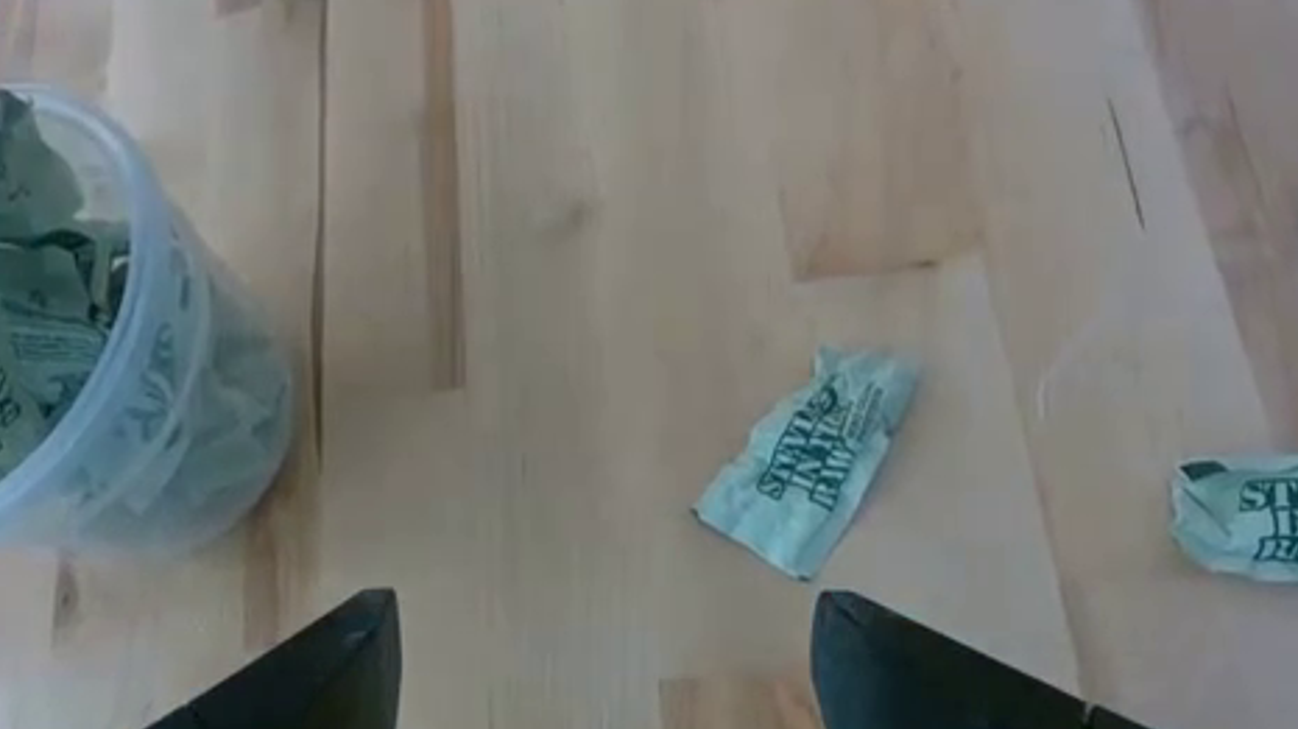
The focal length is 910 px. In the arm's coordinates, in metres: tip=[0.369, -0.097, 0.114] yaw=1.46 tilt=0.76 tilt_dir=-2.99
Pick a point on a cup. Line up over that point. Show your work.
Cup: pixel (18, 353)
Where the gripper would land: (687, 721)
Error right in the image ≈ -0.132 m
Error up in the image ≈ 0.073 m
Image right, in the arm's axes = (cos(yaw), sin(yaw)) = (cos(1.46), sin(1.46)) = (0.111, 0.994)
Image up, in the arm's axes = (-sin(yaw), cos(yaw)) = (-0.994, 0.111)
Move = error right × image right + error up × image up = -0.132 × (0.111, 0.994) + 0.073 × (-0.994, 0.111) = (-0.087, -0.123) m
Target = tip + move = (0.369, -0.097) + (-0.087, -0.123) = (0.282, -0.220) m
Length of the move = √((-0.087)² + (-0.123)²) = 0.151 m
Lined up already (within 0.02 m)? 0.151 ≥ 0.02, so no
